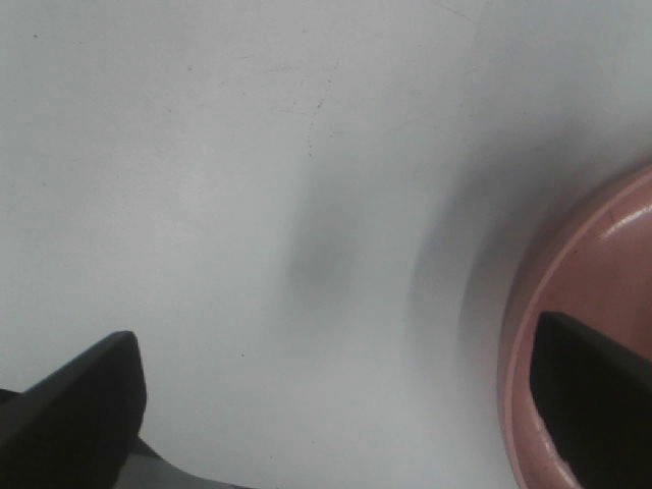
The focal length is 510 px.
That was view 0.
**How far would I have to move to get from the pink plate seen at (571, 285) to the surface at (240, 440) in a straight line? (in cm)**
about 17.3cm

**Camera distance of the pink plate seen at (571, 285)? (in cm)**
about 23.9cm

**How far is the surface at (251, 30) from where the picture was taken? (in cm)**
about 21.9cm

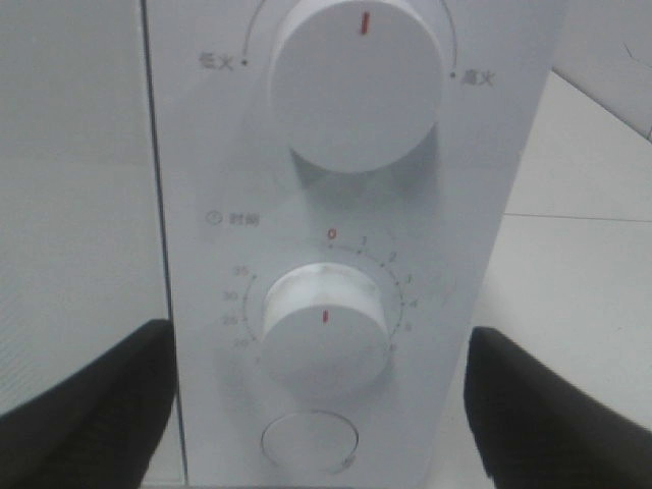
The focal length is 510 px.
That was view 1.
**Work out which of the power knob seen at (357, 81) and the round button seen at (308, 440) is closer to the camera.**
the power knob

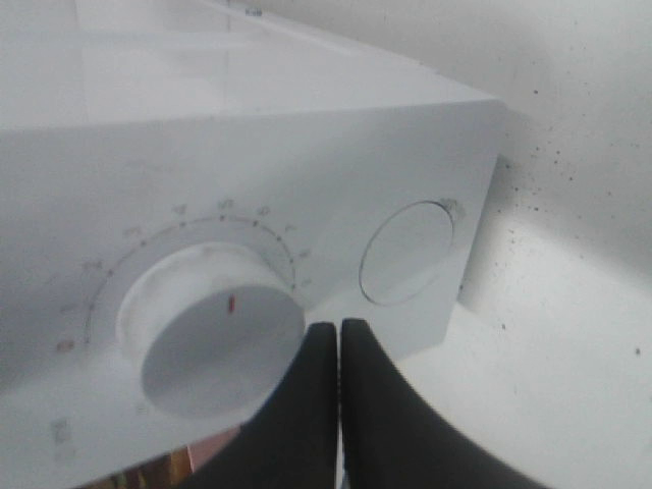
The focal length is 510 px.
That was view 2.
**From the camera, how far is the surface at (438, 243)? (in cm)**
about 14.9cm

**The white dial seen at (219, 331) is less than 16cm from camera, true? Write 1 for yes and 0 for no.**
1

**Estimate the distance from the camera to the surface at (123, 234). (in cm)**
about 9.2cm

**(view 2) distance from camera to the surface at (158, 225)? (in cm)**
about 9.5cm

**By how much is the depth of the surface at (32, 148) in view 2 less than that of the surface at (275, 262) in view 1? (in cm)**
5.4cm

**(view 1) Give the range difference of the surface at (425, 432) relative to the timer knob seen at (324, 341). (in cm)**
about 4.1cm

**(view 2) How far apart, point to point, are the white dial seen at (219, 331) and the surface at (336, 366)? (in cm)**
about 2.3cm

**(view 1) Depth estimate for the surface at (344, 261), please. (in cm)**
about 13.3cm

